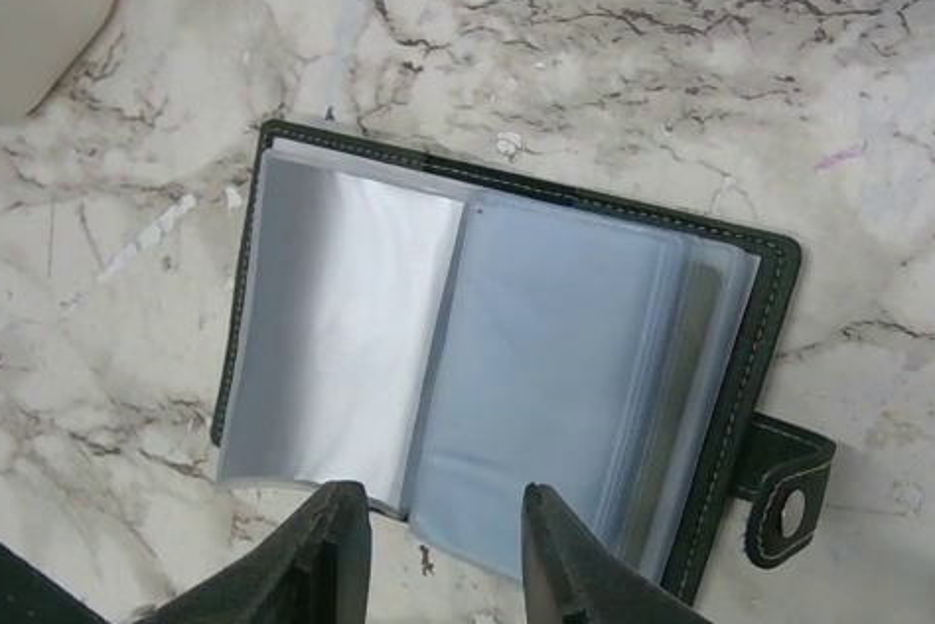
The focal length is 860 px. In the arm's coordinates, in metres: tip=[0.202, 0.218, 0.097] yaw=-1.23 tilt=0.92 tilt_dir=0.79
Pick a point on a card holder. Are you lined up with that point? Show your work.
Card holder: pixel (673, 445)
Spot straight below the gripper: (593, 450)
Gap right in the picture ≈ 0.019 m
Gap up in the picture ≈ 0.002 m
Picture right, in the arm's axes = (cos(yaw), sin(yaw)) = (cos(-1.23), sin(-1.23)) = (0.334, -0.942)
Picture up, in the arm's axes = (-sin(yaw), cos(yaw)) = (0.942, 0.334)
Move = gap right · picture right + gap up · picture up = 0.019 · (0.334, -0.942) + 0.002 · (0.942, 0.334) = (0.008, -0.017) m
Goal = tip + move = (0.202, 0.218) + (0.008, -0.017) = (0.210, 0.201) m
Length of the move = √(0.008² + (-0.017)²) = 0.019 m
Lined up (within 0.02 m)? 0.019 < 0.02, so yes
